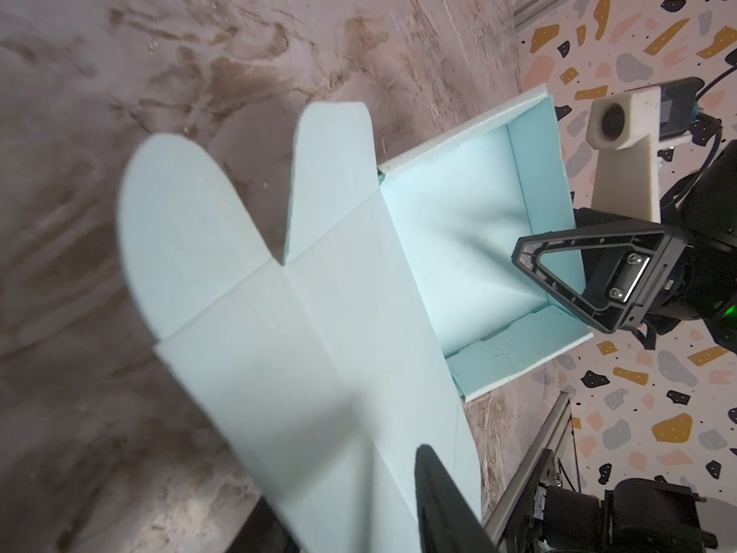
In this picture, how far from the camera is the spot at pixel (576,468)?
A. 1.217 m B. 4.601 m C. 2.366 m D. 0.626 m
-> D
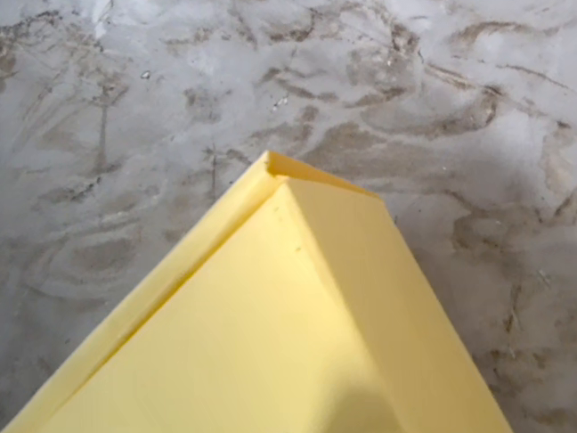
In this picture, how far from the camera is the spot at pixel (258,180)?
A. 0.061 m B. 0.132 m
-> B
